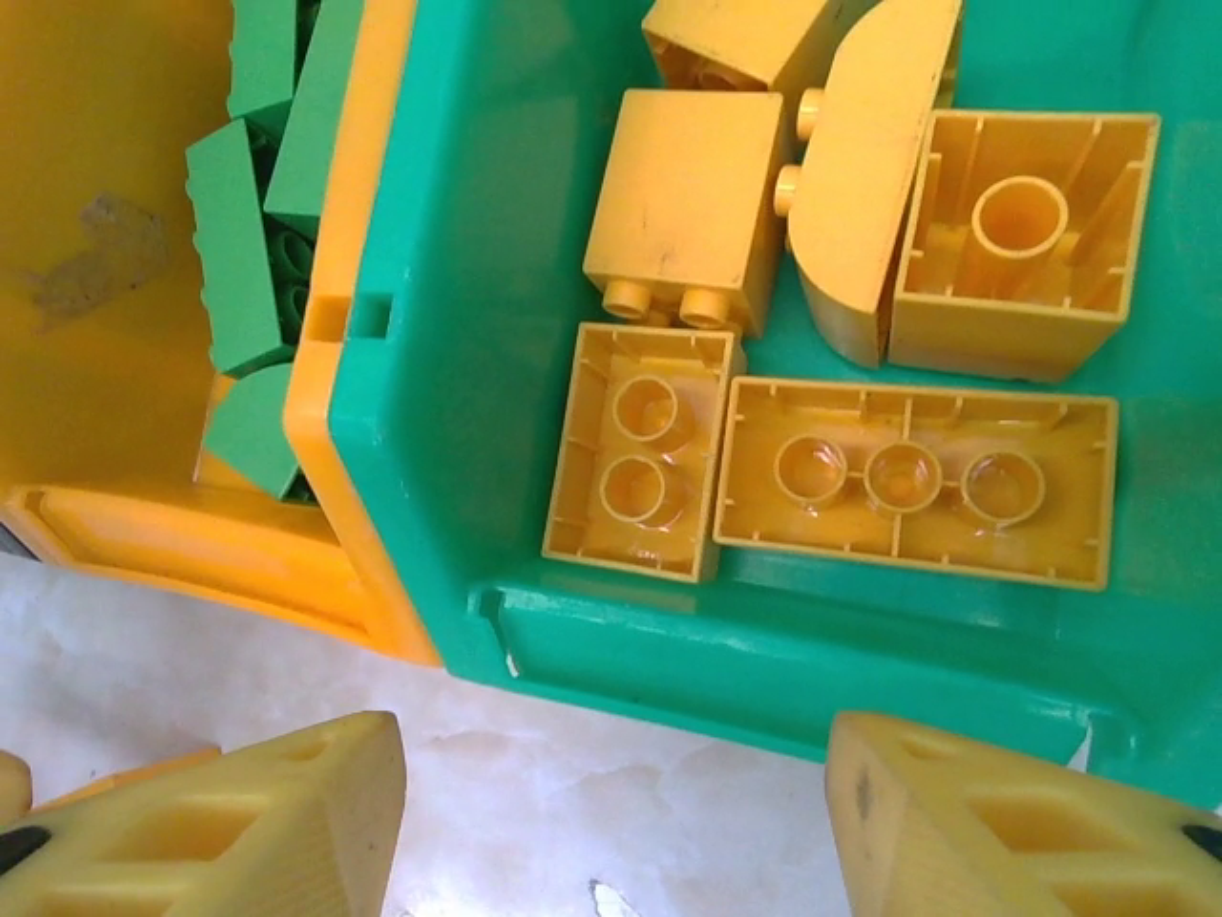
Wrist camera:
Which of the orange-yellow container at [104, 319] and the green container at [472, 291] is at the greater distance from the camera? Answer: the orange-yellow container
